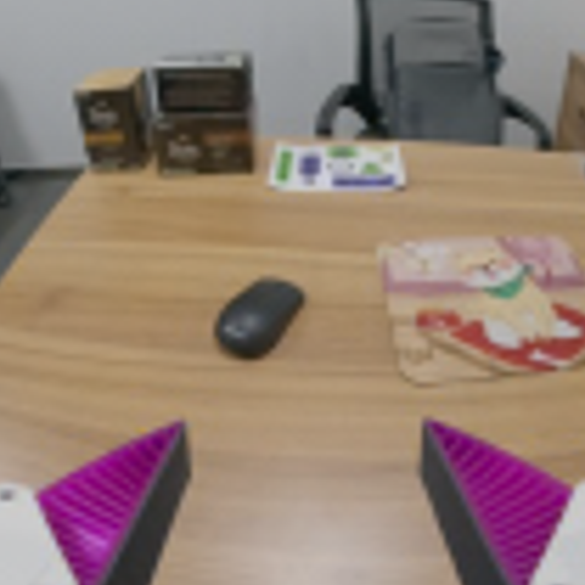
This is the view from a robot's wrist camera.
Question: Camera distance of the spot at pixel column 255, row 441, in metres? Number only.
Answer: 0.407

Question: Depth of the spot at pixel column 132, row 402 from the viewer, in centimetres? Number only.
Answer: 43.8

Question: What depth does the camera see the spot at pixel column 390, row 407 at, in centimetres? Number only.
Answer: 42.5

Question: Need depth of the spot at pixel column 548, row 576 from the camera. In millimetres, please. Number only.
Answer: 71

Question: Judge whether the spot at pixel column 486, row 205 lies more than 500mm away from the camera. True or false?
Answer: True.

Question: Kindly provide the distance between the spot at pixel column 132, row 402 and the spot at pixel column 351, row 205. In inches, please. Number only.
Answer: 15.1

